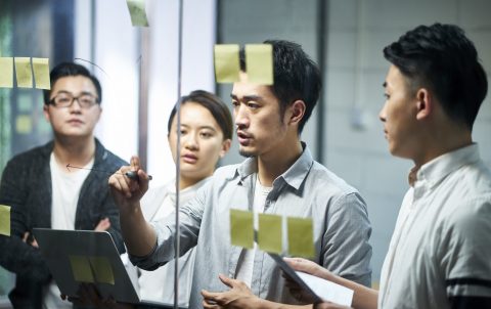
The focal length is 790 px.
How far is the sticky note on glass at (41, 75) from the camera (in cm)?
240.0
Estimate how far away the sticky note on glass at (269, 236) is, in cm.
193.3
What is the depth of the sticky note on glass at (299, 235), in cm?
190.3
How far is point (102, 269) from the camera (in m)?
2.311
